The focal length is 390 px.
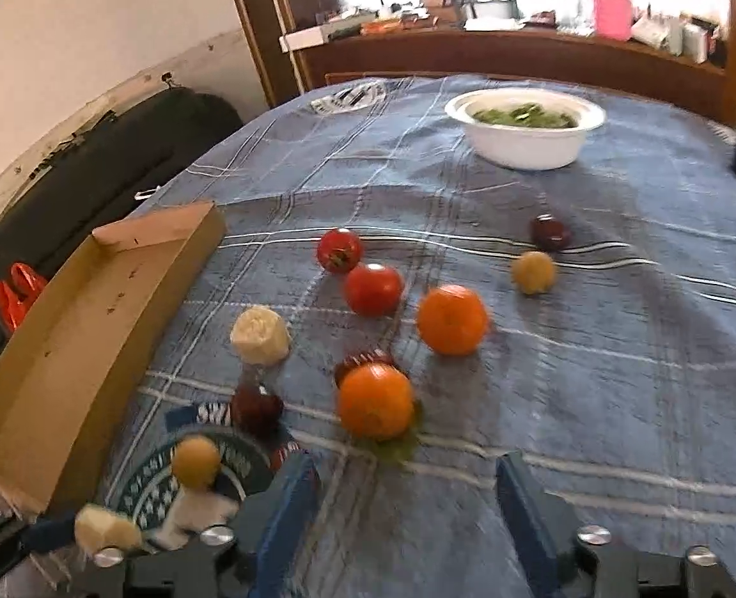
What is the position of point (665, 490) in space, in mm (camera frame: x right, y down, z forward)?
(130, 80, 120)

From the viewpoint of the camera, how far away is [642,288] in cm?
20.0

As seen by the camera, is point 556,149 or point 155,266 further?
point 155,266

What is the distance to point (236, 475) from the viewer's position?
0.590ft

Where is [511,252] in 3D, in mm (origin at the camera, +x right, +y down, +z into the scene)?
(96, -33, 253)

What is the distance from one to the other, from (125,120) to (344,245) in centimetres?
128.6

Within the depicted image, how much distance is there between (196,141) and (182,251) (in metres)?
1.118

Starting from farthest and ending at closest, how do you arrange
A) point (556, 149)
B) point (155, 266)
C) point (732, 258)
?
1. point (155, 266)
2. point (556, 149)
3. point (732, 258)

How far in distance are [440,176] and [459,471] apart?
0.870ft

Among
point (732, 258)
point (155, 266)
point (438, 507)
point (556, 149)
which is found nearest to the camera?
point (438, 507)

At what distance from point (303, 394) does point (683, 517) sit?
0.663ft

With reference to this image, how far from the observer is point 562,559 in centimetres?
5.9

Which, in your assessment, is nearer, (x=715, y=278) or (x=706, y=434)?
(x=706, y=434)

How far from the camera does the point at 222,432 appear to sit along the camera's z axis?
20.2cm

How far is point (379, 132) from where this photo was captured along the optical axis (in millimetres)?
468

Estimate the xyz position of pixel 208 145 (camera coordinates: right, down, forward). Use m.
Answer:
(-0.559, -0.548, 1.224)

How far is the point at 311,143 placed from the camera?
1.633ft

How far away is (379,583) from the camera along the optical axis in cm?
12.8

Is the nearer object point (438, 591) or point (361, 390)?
point (438, 591)

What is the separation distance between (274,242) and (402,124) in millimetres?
260

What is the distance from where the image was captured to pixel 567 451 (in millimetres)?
149

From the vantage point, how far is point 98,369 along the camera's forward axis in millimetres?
266

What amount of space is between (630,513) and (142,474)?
0.259 m
